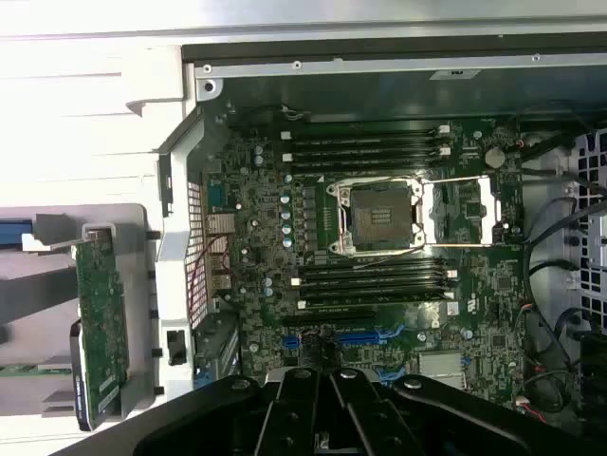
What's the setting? Inside an open computer case
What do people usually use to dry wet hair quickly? A hair dryer
Along the viewing direction, how far away is the motherboard at column 266, row 219? Answer in a sentence. The motherboard at column 266, row 219 has a depth from the camera of 14.1 inches.
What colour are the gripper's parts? The gripper's parts are black.
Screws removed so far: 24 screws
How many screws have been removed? 24 screws
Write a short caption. A black gripper reaches over the green circuit board inside an open computer case.
